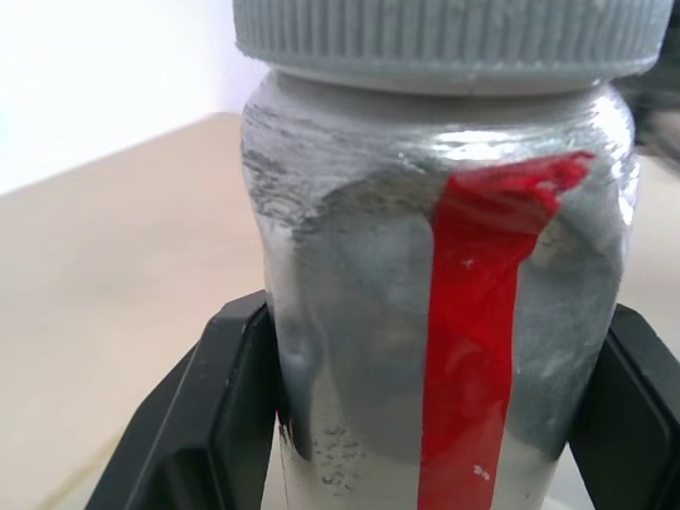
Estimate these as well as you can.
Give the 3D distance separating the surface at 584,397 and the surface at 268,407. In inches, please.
around 2.0 in
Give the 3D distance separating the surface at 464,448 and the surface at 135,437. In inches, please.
around 1.7 in
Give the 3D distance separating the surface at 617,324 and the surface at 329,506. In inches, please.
around 2.1 in
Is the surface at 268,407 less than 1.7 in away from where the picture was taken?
no
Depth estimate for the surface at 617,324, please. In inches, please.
around 2.8 in
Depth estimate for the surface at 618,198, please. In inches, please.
around 2.3 in
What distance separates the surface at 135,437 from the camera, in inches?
around 2.4 in
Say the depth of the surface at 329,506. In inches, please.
around 3.1 in
